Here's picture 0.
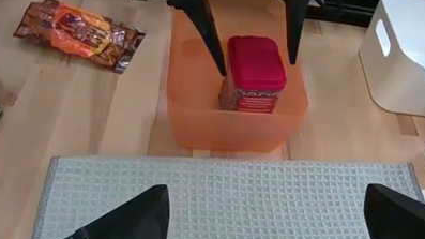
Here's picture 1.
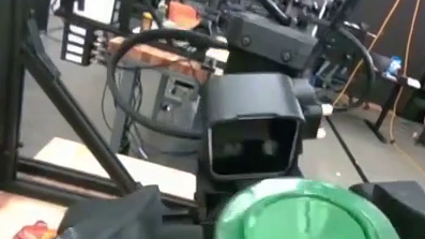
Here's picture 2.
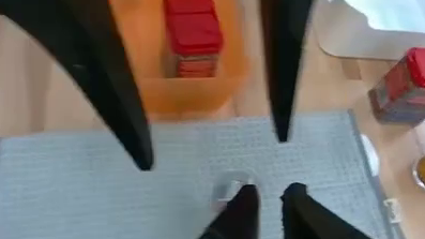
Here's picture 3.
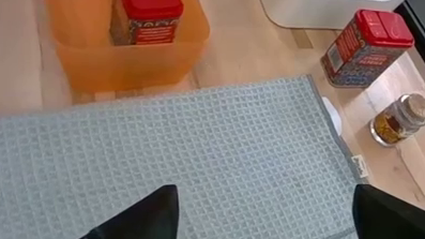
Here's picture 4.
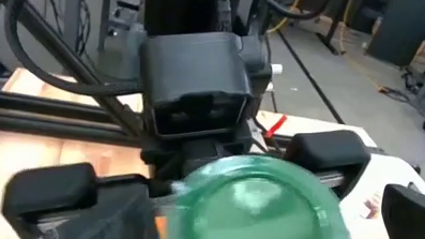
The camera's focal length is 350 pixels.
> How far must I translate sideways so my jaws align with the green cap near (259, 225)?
0.6 centimeters left.
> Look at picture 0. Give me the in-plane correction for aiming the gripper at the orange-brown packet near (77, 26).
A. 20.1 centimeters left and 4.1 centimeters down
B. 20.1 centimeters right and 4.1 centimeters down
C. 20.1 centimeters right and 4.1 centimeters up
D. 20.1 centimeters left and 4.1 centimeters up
D.
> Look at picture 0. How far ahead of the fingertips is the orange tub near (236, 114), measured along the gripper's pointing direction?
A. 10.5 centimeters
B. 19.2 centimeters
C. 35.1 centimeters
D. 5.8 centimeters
B.
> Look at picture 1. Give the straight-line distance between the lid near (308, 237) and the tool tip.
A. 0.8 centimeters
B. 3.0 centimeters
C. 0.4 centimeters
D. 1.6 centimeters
B.
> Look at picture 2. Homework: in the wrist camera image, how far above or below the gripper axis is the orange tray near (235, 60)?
1.3 centimeters up.
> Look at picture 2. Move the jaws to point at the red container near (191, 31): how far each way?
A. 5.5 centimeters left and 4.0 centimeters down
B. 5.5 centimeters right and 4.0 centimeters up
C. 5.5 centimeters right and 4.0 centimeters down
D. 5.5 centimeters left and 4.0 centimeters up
D.
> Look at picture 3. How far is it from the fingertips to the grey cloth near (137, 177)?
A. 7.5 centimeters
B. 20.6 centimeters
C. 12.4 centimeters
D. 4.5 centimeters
B.
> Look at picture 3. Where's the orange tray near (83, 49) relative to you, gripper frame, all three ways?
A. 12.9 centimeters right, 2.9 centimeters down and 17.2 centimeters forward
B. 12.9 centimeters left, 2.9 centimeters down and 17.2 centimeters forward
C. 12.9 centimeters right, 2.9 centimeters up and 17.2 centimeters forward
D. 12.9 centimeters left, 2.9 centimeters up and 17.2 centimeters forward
D.
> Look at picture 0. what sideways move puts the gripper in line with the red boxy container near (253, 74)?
0.2 centimeters left.
